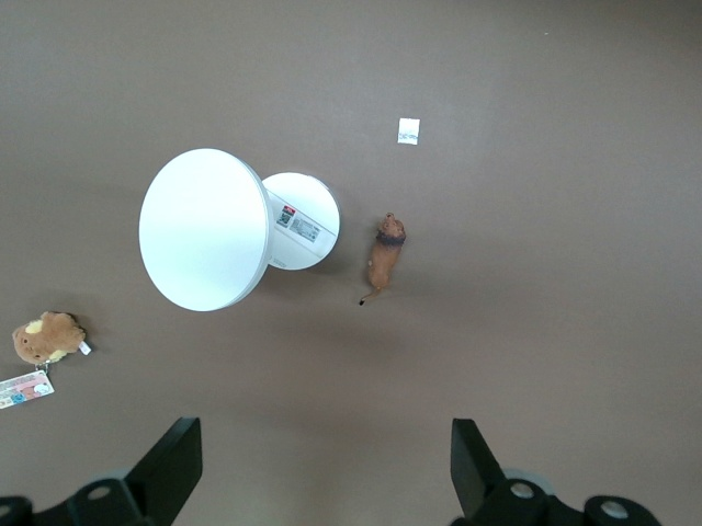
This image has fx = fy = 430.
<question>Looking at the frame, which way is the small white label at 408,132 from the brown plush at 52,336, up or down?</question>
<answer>up</answer>
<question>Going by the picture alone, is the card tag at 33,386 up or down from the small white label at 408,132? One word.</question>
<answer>down</answer>
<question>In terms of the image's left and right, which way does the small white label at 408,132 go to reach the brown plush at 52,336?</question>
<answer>left</answer>
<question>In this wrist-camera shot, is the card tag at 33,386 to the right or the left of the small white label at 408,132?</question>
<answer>left</answer>
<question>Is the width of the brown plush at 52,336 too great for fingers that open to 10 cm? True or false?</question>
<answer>False</answer>
